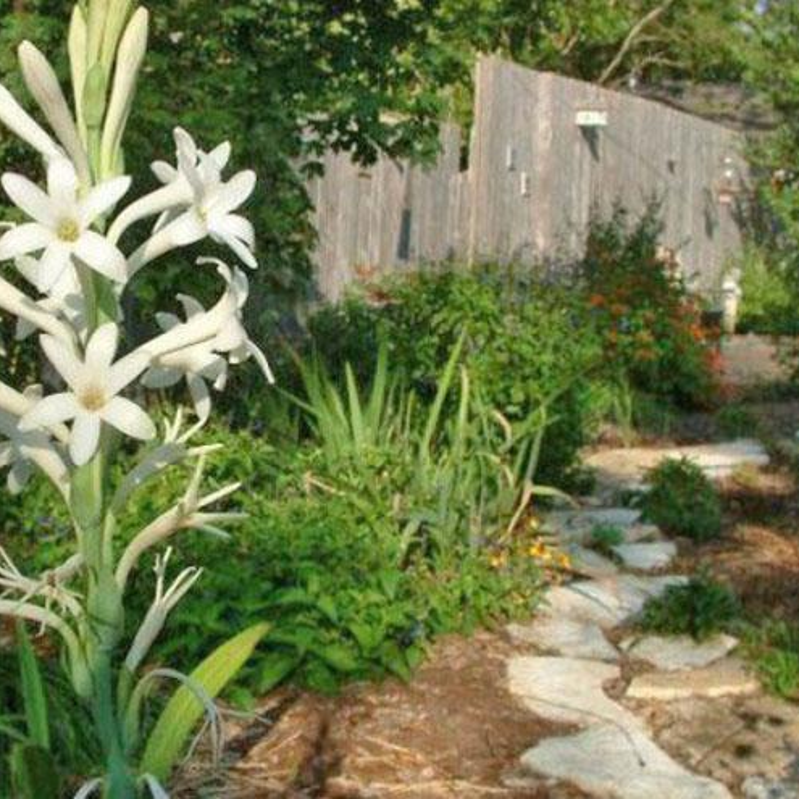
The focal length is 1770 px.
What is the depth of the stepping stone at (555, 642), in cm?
532.0
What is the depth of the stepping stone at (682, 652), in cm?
516.8
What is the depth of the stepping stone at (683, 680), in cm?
482.8
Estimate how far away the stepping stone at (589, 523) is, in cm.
689.1
